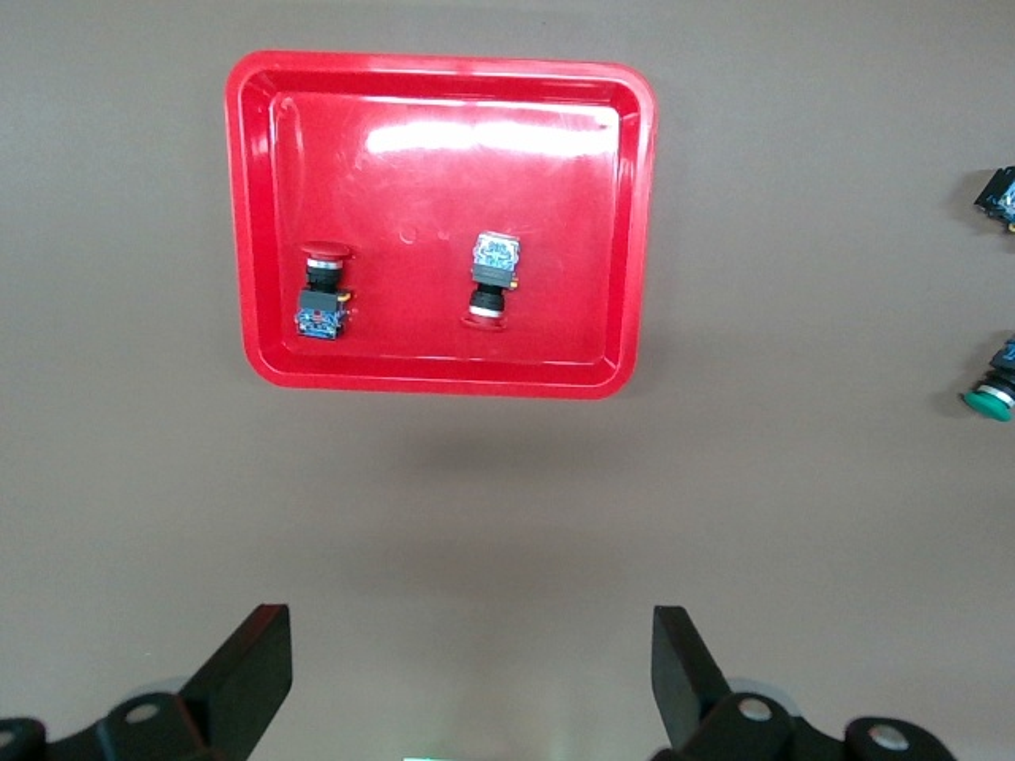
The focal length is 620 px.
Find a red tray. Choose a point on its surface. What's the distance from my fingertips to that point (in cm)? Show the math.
Where the fingertips would meet: at (473, 619), depth ~ 16.4 cm
Red tray: at (392, 157), depth ~ 50.4 cm
Forward = object depth - fingertip depth = 50.4 - 16.4 = 34.0 cm
Right of the fingertips ~ -8.8 cm
Down from the fingertips ~ -25.1 cm
Total distance = sqrt(forward**2 + right**2 + down**2) = sqrt(34.0**2 + (-8.8)**2 + (-25.1)**2) = 43.2 cm
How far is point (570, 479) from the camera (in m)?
0.579
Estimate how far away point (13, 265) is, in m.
0.530
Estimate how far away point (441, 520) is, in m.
0.591
